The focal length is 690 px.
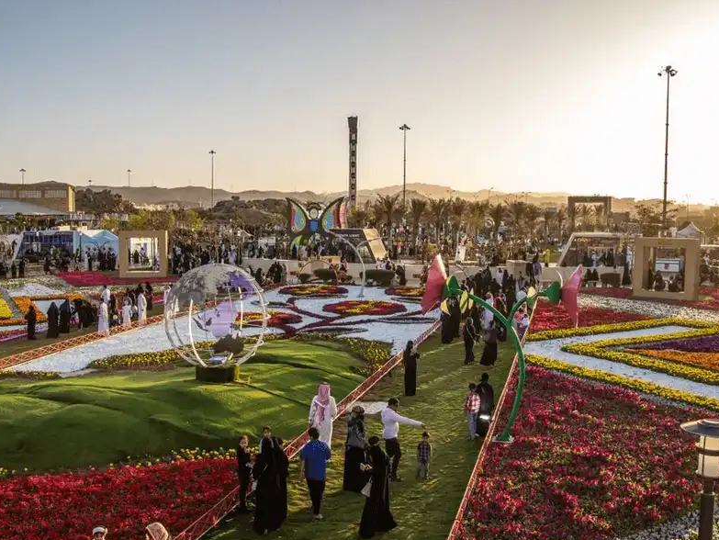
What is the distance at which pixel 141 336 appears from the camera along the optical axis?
66.0ft

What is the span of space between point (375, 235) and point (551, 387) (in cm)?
2960

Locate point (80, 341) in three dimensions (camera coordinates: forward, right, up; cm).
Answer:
(1860, -753, -192)

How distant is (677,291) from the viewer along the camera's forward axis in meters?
29.0

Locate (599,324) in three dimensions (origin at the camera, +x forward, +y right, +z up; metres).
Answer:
(22.58, 7.79, -1.78)

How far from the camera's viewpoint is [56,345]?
1735cm

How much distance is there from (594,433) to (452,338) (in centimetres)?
797

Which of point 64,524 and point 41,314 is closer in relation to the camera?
point 64,524

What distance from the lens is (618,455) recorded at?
10753mm

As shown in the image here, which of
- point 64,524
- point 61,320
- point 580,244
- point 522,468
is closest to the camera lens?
point 64,524

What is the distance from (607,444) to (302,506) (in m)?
5.31

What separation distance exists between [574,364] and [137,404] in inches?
419

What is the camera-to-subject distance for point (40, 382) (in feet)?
42.6

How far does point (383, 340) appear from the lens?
19.9 metres

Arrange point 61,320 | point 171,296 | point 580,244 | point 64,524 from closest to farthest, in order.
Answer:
point 64,524, point 171,296, point 61,320, point 580,244

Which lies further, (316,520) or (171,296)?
(171,296)

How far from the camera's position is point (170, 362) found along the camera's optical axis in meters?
16.6

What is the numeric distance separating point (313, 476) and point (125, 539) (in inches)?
88.0

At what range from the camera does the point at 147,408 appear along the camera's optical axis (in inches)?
438

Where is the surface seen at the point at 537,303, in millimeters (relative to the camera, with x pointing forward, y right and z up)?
(26911, 6907, -1301)

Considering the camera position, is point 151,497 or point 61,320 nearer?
point 151,497

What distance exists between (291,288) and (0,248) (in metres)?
28.2

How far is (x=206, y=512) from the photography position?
26.7ft
